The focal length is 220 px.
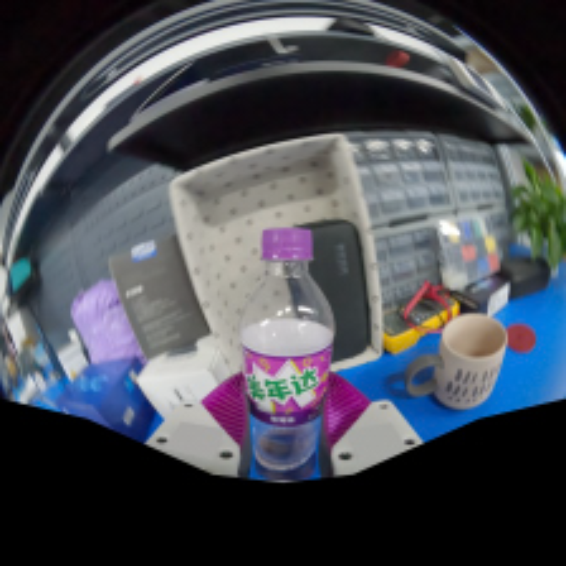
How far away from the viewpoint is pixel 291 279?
114mm

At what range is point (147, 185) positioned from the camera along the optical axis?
19.09 inches

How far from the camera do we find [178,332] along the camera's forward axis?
0.350 m

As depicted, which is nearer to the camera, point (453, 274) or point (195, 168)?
point (453, 274)

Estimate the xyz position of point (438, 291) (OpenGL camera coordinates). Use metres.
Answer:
(0.301, -0.019, -0.352)

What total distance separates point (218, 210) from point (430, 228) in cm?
40.4

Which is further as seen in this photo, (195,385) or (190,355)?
(190,355)

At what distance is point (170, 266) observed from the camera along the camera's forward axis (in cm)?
33.8

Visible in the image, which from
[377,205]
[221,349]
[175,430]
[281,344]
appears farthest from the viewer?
[377,205]

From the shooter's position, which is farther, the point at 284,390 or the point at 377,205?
the point at 377,205

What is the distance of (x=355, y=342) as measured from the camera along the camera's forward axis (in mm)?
323

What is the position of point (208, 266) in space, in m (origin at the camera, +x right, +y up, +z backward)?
(-0.115, 0.024, -0.324)

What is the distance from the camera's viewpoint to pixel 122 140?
0.187m

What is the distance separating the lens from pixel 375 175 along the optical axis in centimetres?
33.8

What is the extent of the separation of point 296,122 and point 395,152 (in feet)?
0.688

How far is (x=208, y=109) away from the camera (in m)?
0.224

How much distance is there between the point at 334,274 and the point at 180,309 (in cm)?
26.0

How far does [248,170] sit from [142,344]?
33.7 cm

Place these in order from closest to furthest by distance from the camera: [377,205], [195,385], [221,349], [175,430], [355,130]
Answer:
[175,430], [195,385], [221,349], [377,205], [355,130]

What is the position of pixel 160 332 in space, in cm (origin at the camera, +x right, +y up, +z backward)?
(-21.4, -8.7, -33.5)

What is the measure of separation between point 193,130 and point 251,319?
34.0cm

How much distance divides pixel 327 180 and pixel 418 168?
204 millimetres

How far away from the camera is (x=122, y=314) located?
340 mm
